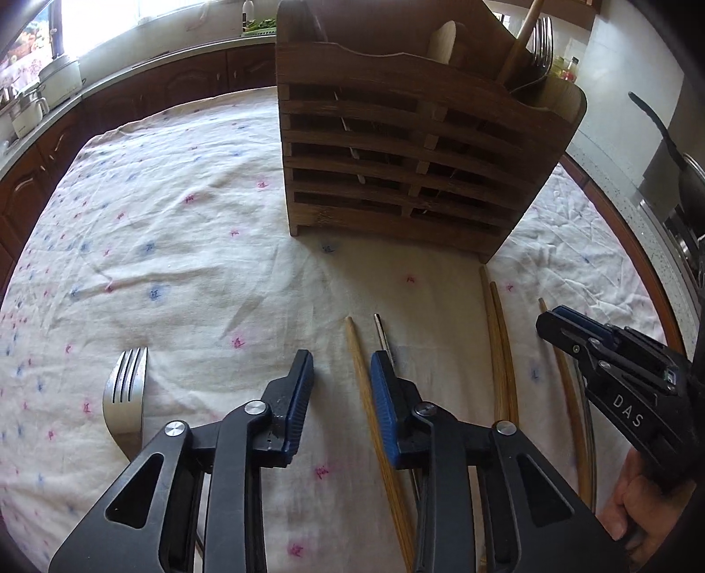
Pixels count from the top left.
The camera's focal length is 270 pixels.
more distant of the point at column 483, row 289 / the point at column 427, row 397 ... point at column 483, row 289
the point at column 305, row 56 or the point at column 372, row 364 in front ... point at column 305, row 56
d_depth(the point at column 551, row 143, the point at column 228, row 485) (centimetres) ... 4
the point at column 463, row 87 depth estimate (centimetres) ... 8
